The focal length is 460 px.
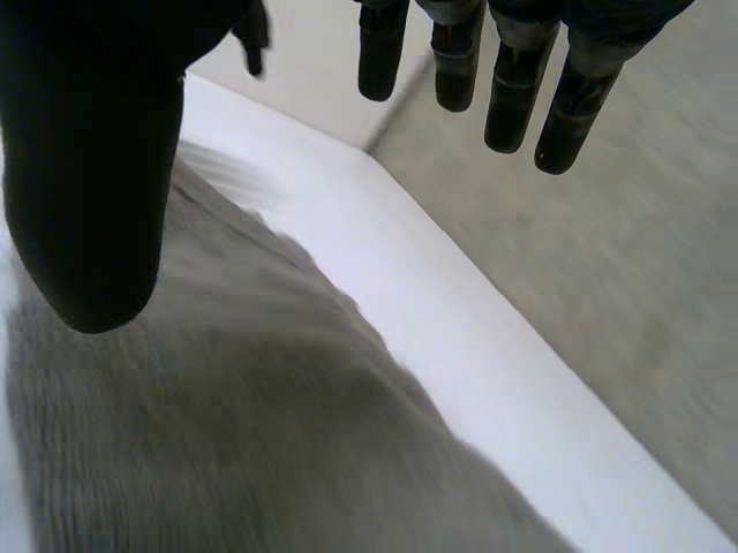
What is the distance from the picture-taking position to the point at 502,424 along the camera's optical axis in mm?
369

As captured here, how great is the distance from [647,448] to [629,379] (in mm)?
81

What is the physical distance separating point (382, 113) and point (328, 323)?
646 mm

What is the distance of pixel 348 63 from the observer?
0.76 metres

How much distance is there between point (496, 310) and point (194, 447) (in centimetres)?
48.0

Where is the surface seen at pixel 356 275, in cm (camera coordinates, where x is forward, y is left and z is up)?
(42.2, 0.7, -0.3)

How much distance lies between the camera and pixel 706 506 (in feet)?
1.62

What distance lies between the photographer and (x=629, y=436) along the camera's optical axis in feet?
1.77

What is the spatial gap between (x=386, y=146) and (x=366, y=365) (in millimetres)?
663

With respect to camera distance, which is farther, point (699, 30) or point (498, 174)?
point (498, 174)

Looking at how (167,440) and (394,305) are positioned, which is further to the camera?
(394,305)

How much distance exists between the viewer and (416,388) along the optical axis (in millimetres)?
334

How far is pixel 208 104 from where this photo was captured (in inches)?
21.98

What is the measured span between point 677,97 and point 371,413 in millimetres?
571

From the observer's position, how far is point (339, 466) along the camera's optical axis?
0.23 metres

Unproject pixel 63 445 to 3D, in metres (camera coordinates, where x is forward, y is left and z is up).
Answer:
(0.167, 0.112, -0.064)

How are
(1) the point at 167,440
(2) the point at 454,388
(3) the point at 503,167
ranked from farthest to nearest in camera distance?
1. (3) the point at 503,167
2. (2) the point at 454,388
3. (1) the point at 167,440

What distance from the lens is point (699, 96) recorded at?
0.55m

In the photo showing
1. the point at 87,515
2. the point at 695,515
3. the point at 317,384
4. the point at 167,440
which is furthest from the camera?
the point at 695,515

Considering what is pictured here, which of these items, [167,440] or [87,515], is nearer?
[87,515]

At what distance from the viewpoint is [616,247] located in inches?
23.26

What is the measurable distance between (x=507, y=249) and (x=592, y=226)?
124 millimetres

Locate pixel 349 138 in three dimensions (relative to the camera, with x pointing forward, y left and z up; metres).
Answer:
(0.869, 0.029, 0.256)
